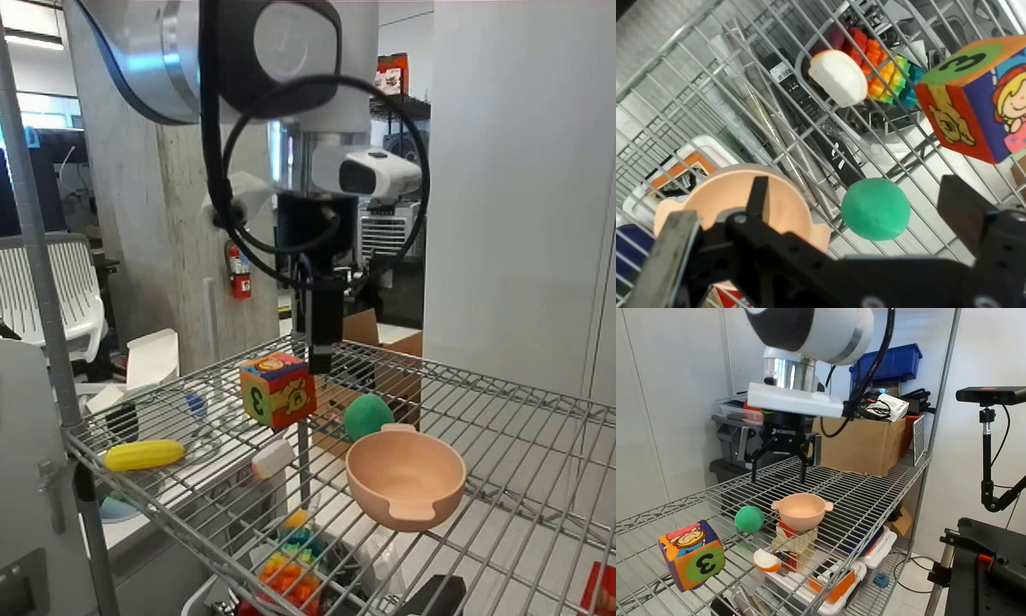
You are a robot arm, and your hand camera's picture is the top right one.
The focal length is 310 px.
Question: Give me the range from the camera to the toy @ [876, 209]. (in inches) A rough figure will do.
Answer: 12 inches from the camera.

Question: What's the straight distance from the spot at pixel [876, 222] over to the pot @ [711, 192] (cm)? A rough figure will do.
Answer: About 16 centimeters, straight-line.

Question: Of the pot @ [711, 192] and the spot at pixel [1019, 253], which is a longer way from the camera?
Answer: The pot @ [711, 192] is the farther one.

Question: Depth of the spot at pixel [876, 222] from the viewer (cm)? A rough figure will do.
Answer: 31 centimeters from the camera.

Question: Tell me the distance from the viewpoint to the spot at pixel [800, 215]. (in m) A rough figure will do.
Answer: It's about 0.28 meters away.

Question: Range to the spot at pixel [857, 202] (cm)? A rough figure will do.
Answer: The spot at pixel [857, 202] sits about 32 centimeters away.

